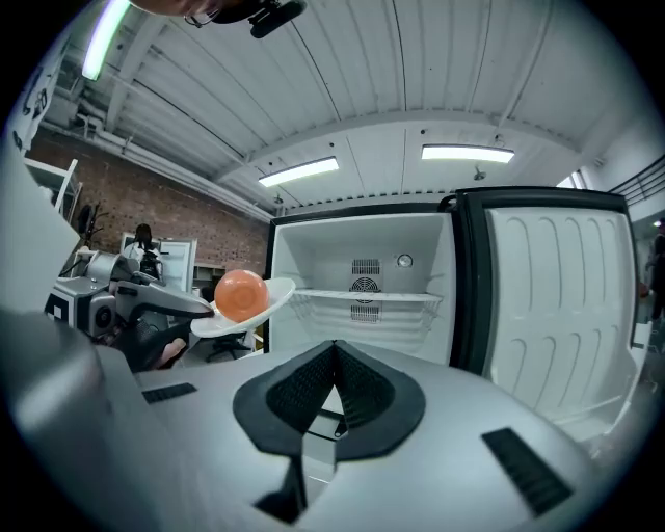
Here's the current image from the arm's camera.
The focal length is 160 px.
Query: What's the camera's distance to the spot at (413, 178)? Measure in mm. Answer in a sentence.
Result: The spot at (413, 178) is at a depth of 2362 millimeters.
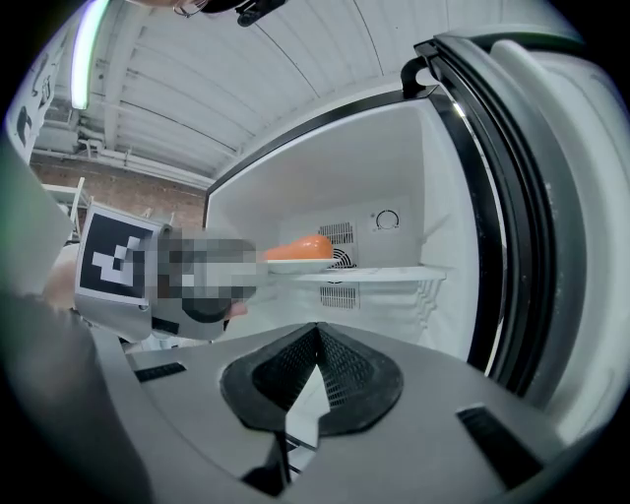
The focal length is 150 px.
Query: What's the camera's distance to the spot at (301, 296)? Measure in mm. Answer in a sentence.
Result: The spot at (301, 296) is at a depth of 379 millimeters.
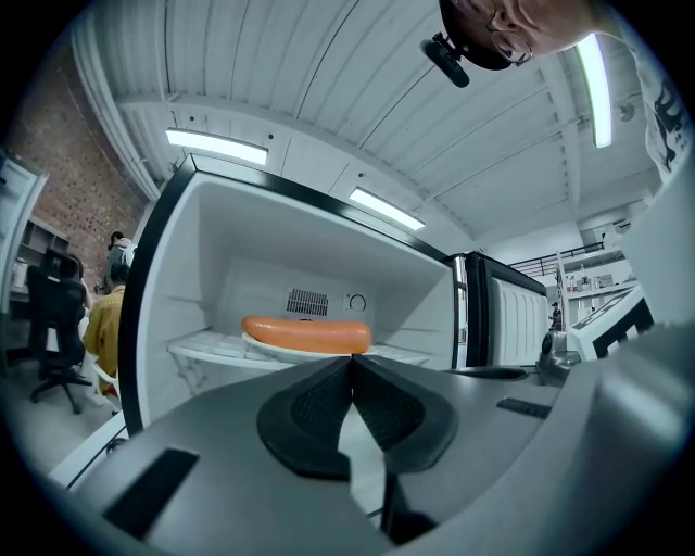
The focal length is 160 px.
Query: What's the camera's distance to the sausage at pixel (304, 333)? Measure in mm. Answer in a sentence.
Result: The sausage at pixel (304, 333) is at a depth of 184 millimeters.
